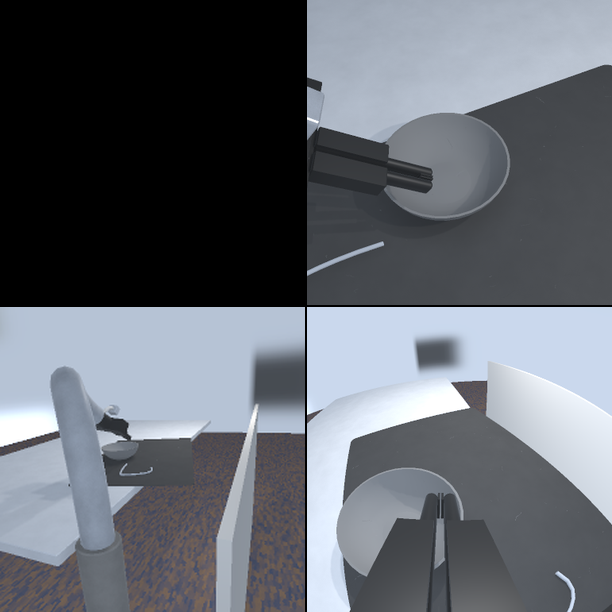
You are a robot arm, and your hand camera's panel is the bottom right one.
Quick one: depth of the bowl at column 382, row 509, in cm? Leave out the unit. 22.0
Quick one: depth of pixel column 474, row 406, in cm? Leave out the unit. 271.4
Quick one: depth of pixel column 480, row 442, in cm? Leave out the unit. 37.3
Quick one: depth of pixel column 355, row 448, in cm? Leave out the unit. 36.6
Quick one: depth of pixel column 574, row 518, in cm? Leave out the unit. 20.8
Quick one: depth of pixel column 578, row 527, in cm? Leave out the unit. 19.5
